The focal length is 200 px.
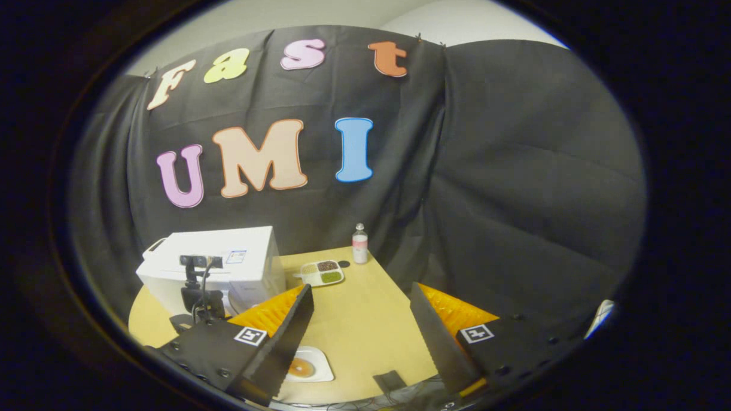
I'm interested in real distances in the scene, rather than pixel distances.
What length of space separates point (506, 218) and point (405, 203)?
19.13 inches

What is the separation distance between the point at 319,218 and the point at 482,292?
0.809m

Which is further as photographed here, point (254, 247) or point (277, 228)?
point (277, 228)

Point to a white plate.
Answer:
(317, 362)

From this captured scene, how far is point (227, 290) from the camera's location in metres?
0.290

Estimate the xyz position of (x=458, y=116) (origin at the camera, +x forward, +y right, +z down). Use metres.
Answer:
(0.713, 0.431, -0.467)

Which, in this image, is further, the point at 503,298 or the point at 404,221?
the point at 404,221

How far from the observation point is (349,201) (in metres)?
0.833

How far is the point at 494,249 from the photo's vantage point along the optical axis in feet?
1.946

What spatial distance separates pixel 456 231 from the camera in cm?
76.7

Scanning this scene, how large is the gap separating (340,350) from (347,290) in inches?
10.21

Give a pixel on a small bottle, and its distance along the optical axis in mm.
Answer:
(359, 243), 711 mm

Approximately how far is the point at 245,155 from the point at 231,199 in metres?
0.210

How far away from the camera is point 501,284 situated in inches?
21.27

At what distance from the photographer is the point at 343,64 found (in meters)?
0.613

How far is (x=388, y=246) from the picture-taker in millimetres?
950

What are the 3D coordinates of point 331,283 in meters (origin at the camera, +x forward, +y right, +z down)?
(0.617, -0.119, 0.313)

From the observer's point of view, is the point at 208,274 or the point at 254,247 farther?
the point at 254,247

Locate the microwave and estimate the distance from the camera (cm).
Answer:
[229,262], 34.9 cm

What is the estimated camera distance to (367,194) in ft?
2.749

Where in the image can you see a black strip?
[388, 382]

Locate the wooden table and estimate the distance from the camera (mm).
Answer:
(361, 311), 494 mm
